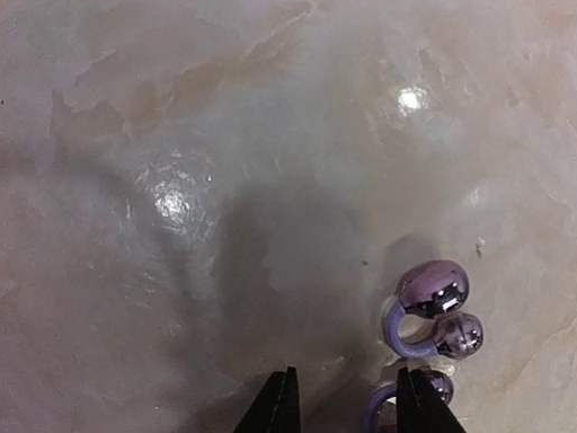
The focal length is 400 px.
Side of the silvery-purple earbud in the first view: right.
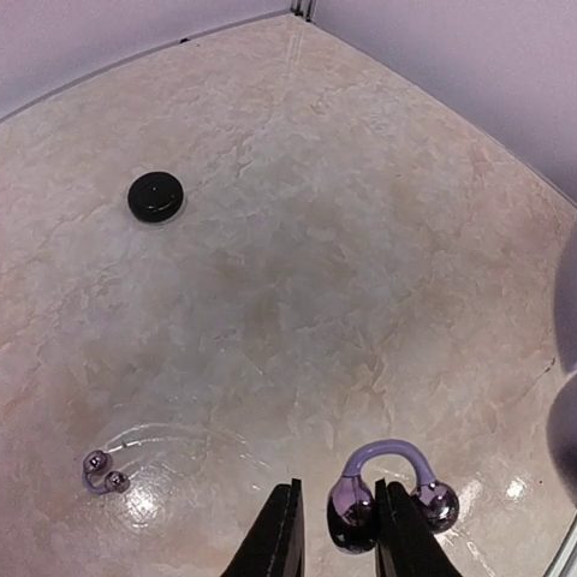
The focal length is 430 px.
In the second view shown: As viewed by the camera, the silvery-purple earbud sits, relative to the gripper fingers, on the left.
